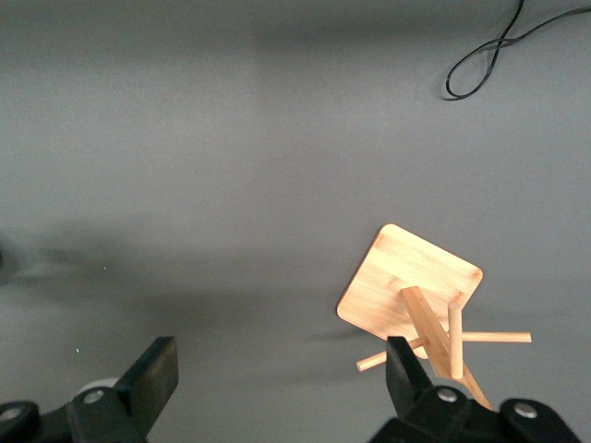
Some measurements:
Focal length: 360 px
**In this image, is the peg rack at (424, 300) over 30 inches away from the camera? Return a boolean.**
false

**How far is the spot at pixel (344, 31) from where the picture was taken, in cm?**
47.6 centimeters

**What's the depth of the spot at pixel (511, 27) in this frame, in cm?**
45.6 centimeters

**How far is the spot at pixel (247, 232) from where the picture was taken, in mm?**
538 millimeters

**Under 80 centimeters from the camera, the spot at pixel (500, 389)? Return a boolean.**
true

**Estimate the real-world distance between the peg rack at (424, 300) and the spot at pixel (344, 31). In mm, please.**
376 millimeters

